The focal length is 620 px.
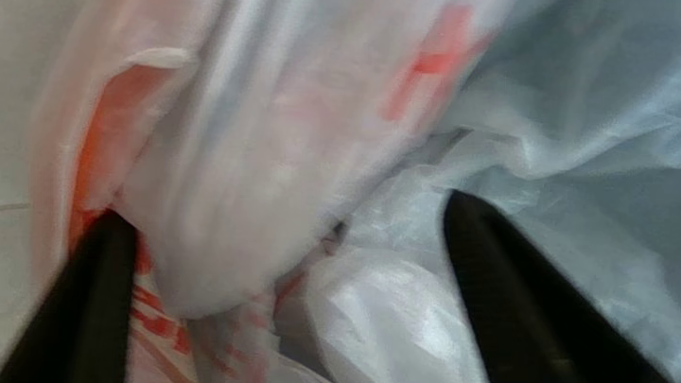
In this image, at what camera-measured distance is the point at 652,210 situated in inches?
10.32

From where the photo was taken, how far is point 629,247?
0.866 feet

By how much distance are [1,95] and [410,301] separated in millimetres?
257

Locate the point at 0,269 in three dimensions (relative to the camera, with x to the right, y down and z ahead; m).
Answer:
(-0.201, 0.045, 0.336)

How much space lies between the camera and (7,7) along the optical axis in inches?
12.51

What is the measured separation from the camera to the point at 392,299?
8.10 inches

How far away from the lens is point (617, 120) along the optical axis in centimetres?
21.7

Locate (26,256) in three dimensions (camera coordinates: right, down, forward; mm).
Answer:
(-188, 38, 342)

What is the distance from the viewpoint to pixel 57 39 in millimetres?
333

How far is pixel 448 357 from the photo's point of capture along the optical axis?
210mm

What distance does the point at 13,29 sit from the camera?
321mm
